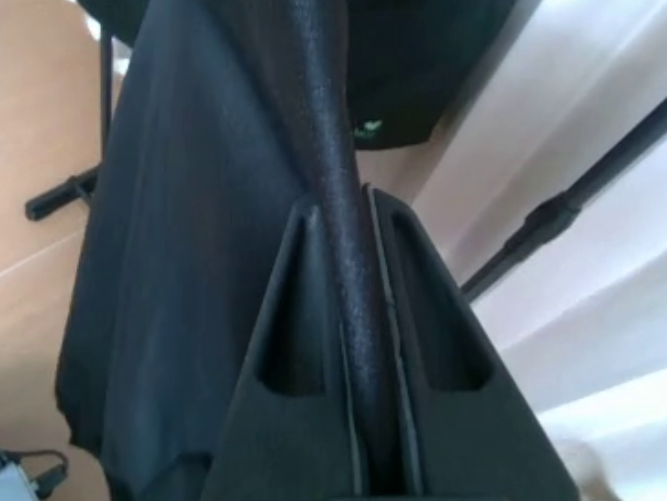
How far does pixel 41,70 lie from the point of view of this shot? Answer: 51.6 inches from the camera.
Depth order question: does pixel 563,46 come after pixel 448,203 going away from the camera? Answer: no
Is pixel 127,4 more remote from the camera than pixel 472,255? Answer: no
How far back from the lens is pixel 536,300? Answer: It's about 37.4 inches away.
